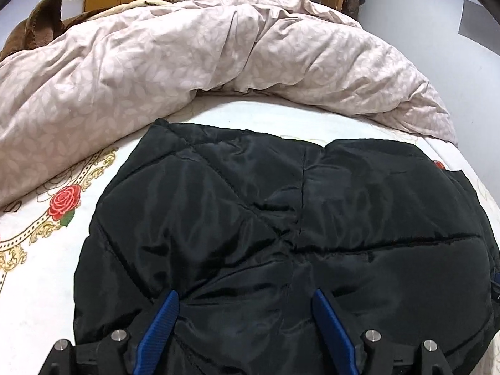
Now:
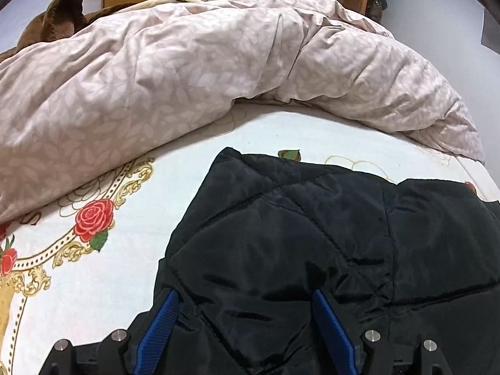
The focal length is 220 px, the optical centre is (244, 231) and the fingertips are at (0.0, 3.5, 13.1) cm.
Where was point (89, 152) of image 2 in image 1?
[62, 144]
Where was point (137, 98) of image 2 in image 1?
[101, 96]
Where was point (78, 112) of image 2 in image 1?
[52, 110]
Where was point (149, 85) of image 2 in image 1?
[111, 84]
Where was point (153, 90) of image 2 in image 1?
[115, 87]
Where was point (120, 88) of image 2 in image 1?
[86, 87]
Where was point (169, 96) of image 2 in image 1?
[129, 92]
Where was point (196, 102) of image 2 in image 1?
[153, 96]
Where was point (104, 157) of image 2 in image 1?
[75, 148]
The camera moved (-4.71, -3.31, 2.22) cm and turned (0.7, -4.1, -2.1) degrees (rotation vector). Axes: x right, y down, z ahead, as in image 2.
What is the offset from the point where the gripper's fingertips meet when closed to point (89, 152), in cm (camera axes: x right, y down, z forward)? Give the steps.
Match in image 1: (62, 144)
Lens distortion: too large to triangulate
Depth by eye ≈ 21.4 cm
Right of the camera ≈ -19.6 cm
Down from the camera ≈ -10.0 cm
Offset = (right, down, depth) - fingertips = (-19.6, -10.0, 21.4) - (0.0, 3.5, 13.1) = (-19.6, -13.5, 8.3) cm
Is that point where the fingertips would close? no
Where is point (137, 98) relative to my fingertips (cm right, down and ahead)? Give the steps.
Match in image 1: (101, 96)
Lens distortion: too large to triangulate
Depth by eye ≈ 20.5 cm
Right of the camera ≈ -12.9 cm
Down from the camera ≈ -16.0 cm
Offset = (right, down, depth) - fingertips = (-12.9, -16.0, 20.5) - (0.0, 3.5, 13.1) = (-12.9, -19.5, 7.4) cm
Is that point where the fingertips would close? no
